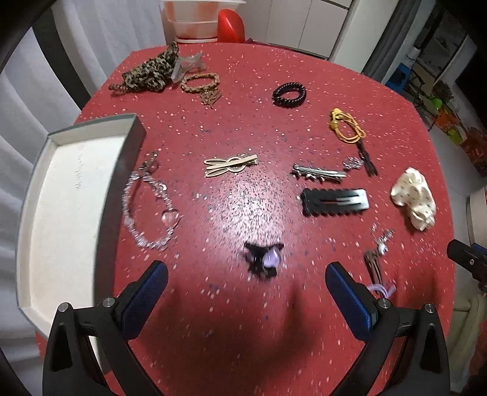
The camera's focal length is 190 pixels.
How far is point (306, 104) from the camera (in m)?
0.235
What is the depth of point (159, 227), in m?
0.170
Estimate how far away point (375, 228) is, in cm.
18.5
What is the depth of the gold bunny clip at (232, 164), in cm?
20.1
